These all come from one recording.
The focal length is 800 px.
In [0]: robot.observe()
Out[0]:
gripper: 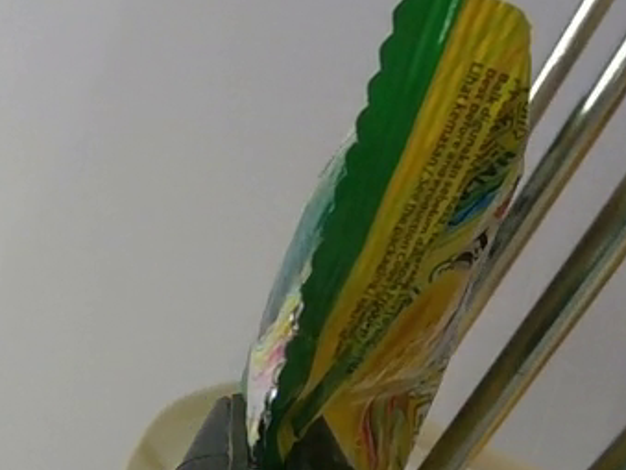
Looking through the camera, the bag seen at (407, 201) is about 11 cm away.
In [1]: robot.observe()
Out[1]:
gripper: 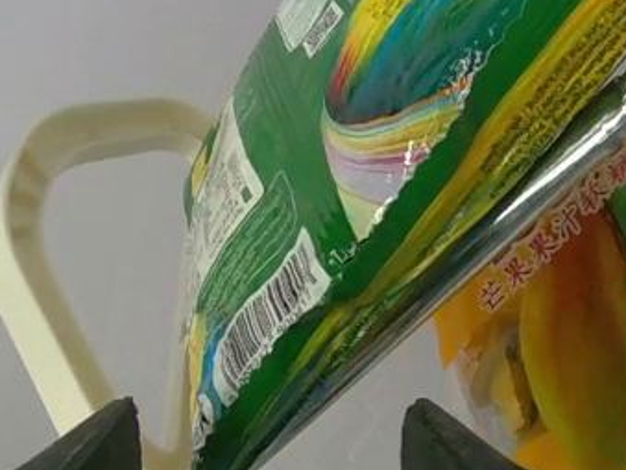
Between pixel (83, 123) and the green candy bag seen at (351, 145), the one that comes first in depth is the green candy bag seen at (351, 145).
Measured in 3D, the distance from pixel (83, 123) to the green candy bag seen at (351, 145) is 15 cm.
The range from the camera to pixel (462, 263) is 14 cm.
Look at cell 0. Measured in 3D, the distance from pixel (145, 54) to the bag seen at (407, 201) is 37 cm.
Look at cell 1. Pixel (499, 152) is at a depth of 13 cm.
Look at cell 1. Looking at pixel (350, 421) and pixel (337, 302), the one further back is pixel (350, 421).
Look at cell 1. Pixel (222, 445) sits 16 cm from the camera.
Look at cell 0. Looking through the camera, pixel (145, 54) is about 46 cm away.
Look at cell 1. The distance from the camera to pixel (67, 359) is 19 cm.
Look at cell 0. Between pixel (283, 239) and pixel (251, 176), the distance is 4 cm.
